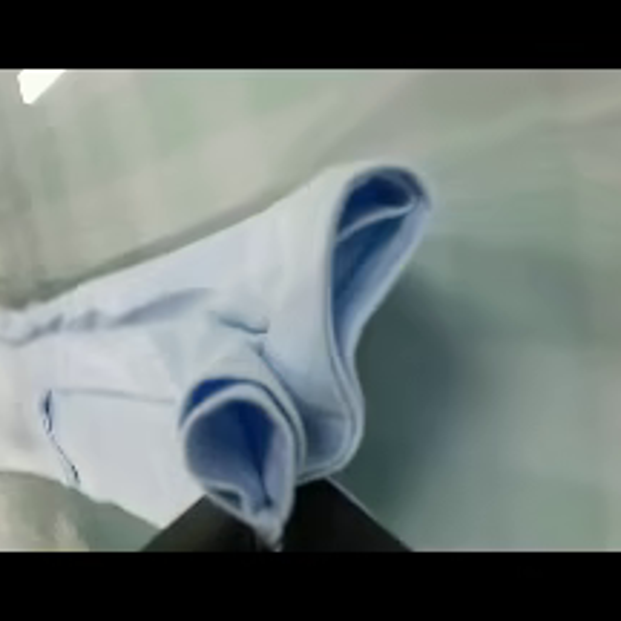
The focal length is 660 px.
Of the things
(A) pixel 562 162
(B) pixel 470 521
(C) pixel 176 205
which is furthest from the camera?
(C) pixel 176 205

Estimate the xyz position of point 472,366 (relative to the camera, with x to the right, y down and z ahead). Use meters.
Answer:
(0.046, 0.016, 0.192)

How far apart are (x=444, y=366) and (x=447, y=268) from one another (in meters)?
0.030

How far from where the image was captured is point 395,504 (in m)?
0.234

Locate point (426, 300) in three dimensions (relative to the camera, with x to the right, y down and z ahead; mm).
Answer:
(34, -3, 198)

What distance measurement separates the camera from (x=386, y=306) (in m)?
0.210

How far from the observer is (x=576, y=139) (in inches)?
6.03

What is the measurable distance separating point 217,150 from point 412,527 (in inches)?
6.20

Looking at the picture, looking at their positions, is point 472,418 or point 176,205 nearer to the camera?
point 472,418

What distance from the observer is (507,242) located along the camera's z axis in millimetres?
173

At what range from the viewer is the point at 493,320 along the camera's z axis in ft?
0.598

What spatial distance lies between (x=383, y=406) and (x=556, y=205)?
9.2 centimetres

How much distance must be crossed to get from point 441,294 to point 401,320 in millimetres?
19

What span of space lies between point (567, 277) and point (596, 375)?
25 millimetres

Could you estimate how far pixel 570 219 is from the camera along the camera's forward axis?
0.521ft

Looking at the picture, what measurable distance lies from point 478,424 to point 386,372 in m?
0.036

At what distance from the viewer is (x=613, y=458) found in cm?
16.7

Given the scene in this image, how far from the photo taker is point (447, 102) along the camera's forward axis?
17.5cm

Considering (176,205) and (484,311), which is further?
(176,205)

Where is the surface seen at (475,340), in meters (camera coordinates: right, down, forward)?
(0.046, 0.009, 0.188)

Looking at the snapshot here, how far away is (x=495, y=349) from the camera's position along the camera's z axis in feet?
0.604

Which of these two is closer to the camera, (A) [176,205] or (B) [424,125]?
(B) [424,125]

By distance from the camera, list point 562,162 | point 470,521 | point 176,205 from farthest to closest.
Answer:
point 176,205 > point 470,521 > point 562,162
